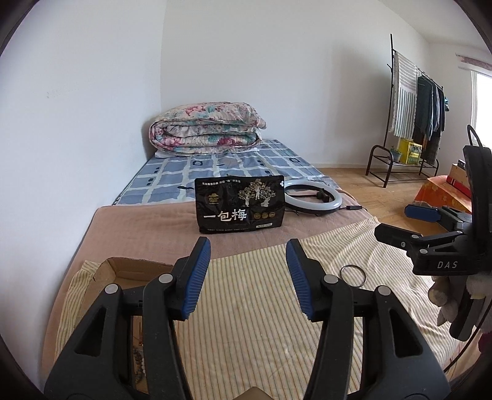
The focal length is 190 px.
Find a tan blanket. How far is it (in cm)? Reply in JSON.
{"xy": [161, 232], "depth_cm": 49.3}
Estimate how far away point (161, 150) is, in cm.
110.5
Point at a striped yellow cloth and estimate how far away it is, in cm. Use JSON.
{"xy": [248, 334], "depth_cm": 26.1}
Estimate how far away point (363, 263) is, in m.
0.39
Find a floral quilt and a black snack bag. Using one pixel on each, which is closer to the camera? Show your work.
Floral quilt: pixel (221, 127), depth ≈ 113.3 cm
Black snack bag: pixel (229, 203), depth ≈ 48.9 cm
Comparison: 48.9 < 113.3
Closer: black snack bag
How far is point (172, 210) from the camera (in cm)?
58.6
